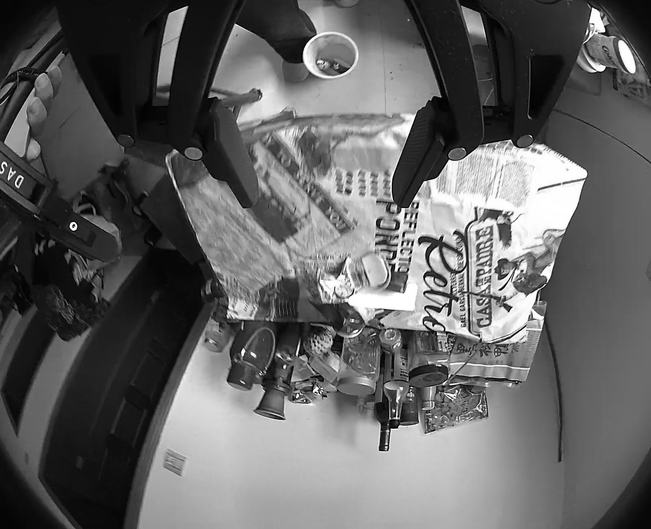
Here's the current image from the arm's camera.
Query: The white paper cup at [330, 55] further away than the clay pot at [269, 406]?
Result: yes
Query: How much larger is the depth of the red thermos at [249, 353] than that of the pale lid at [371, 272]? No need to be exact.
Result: approx. 9 cm
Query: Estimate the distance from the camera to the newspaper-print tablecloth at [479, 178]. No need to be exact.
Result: approx. 31 cm
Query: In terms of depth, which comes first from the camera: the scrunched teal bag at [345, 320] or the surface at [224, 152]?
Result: the surface at [224, 152]
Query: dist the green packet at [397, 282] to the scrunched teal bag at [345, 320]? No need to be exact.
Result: approx. 12 cm
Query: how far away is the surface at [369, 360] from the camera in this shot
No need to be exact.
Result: approx. 54 cm
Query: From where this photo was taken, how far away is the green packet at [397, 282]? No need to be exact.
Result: approx. 44 cm
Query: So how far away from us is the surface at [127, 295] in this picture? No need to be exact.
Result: approx. 128 cm
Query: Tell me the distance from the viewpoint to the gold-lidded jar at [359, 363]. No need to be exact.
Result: approx. 53 cm
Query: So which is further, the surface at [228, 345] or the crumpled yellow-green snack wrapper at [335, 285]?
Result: the surface at [228, 345]
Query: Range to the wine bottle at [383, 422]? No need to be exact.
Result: approx. 54 cm
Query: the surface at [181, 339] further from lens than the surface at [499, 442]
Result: yes
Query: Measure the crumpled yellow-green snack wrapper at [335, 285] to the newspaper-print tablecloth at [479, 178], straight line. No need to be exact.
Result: approx. 31 cm
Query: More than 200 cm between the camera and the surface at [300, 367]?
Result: no
